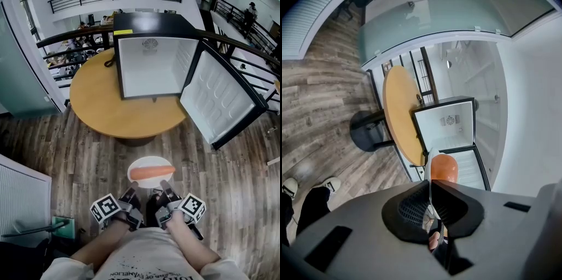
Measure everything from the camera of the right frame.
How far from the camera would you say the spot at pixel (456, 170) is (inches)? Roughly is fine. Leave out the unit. 5
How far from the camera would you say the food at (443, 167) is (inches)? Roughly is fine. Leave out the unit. 5
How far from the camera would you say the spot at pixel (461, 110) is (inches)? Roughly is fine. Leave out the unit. 27
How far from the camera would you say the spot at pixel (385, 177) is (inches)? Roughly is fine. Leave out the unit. 45
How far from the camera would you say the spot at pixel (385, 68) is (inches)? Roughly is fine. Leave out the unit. 48
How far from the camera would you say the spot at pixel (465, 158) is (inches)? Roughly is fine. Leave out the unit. 23
